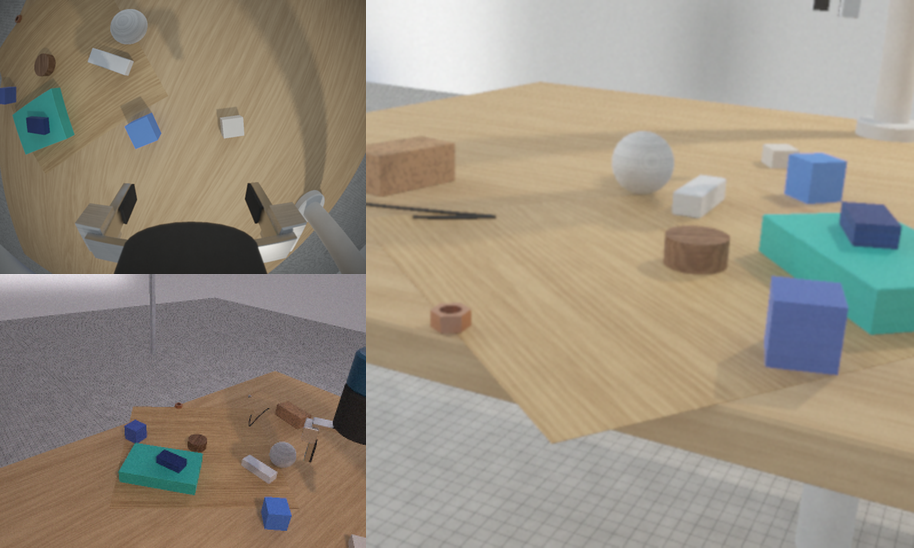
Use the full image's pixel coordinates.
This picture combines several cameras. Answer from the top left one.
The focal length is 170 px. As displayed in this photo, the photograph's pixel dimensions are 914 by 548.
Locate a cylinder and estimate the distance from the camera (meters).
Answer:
(45, 65), 0.238 meters

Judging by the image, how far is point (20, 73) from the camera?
0.850 ft

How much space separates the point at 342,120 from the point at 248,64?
26.1 centimetres

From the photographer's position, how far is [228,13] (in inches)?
9.11

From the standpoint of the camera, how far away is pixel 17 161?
0.327 m

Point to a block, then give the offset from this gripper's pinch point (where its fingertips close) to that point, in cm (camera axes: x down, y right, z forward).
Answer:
(143,130), offset (-5.4, -6.4, 11.7)

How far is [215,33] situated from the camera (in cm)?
24.3

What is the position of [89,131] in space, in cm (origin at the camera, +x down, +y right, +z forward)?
(-1.0, -17.5, 29.5)

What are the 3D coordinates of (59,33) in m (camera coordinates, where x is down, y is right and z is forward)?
(-0.203, -0.242, 0.240)

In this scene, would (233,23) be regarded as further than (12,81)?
No

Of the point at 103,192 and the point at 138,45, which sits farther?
the point at 103,192

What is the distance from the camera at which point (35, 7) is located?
21.4 cm

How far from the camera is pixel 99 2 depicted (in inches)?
8.83

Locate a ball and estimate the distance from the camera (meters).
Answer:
[128, 26], 0.195 meters

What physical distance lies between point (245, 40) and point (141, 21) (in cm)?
16.6

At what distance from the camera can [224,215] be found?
34.2cm

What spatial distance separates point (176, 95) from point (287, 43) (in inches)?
8.73

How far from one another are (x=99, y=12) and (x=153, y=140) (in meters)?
0.252

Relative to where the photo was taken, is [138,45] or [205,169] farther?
[205,169]

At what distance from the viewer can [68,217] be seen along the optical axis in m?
0.367

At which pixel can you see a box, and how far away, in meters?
(47, 109), 0.254 meters
